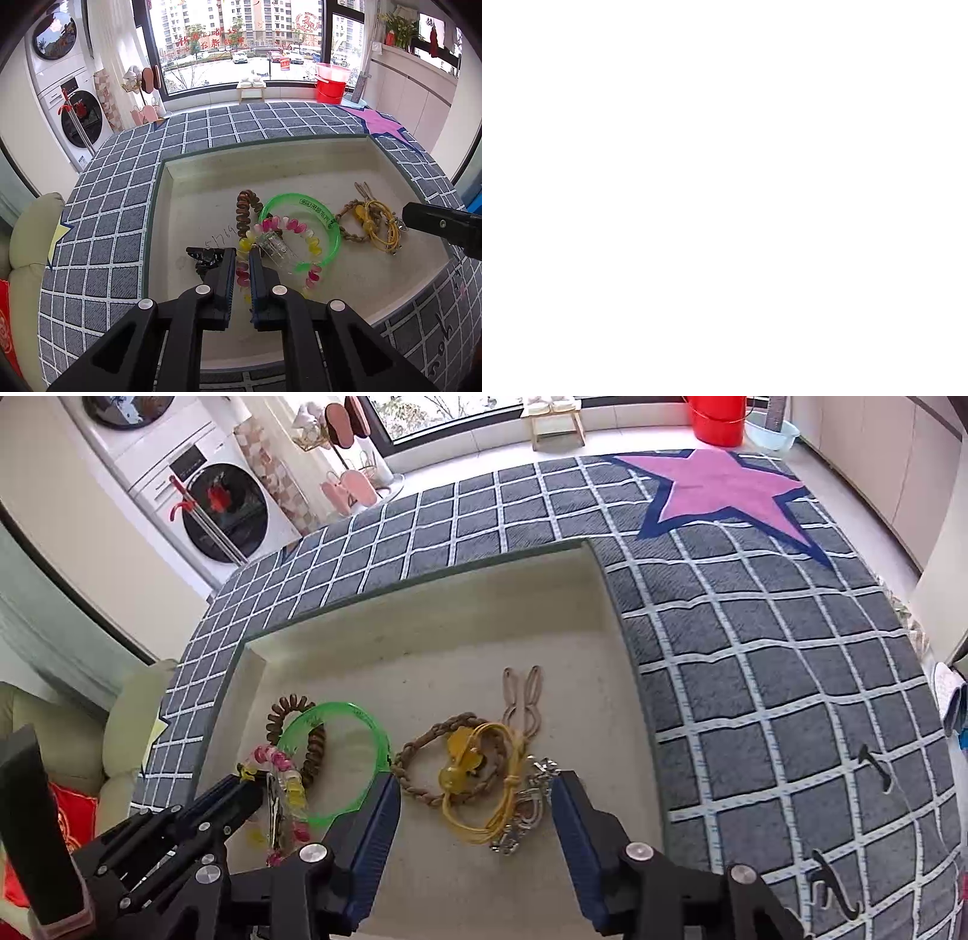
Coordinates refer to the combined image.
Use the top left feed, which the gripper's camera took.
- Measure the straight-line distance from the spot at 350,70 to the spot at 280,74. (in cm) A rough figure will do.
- 73cm.
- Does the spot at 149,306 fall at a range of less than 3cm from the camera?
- No.
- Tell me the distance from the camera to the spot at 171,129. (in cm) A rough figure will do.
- 32cm.
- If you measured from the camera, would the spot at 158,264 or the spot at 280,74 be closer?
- The spot at 158,264.
